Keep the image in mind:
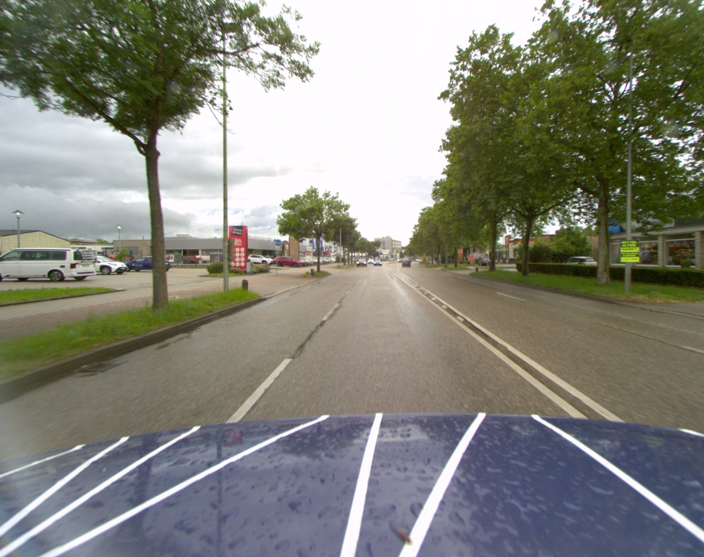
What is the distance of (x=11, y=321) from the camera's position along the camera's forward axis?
8.78 m

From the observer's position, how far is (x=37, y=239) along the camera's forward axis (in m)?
76.2

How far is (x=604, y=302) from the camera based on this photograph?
11065mm

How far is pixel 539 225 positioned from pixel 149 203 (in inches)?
1368

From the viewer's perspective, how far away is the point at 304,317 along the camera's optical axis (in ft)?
30.3

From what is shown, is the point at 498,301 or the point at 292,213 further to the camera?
the point at 292,213

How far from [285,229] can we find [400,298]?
17.3m

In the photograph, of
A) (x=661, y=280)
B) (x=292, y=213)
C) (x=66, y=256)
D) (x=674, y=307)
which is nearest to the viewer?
(x=674, y=307)

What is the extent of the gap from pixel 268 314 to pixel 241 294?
9.99 ft

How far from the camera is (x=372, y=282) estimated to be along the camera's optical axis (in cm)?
2081

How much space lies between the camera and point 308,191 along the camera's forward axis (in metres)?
28.2

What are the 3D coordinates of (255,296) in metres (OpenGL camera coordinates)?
(-3.85, -0.72, -13.03)

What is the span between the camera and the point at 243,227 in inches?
1114

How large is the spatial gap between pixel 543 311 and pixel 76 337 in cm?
1182

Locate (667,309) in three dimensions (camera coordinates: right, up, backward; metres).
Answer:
(10.65, -1.06, -9.35)

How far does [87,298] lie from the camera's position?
12953 mm

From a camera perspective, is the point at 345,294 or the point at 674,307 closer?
the point at 674,307

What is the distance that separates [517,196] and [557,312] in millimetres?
6228

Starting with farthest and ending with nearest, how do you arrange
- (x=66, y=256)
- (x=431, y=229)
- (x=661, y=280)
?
(x=431, y=229)
(x=66, y=256)
(x=661, y=280)

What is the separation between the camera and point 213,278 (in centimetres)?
2393

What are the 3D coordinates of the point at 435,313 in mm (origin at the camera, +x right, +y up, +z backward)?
(2583, -1026, -9052)

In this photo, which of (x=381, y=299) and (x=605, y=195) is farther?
(x=605, y=195)

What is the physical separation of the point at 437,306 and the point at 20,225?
2934 cm
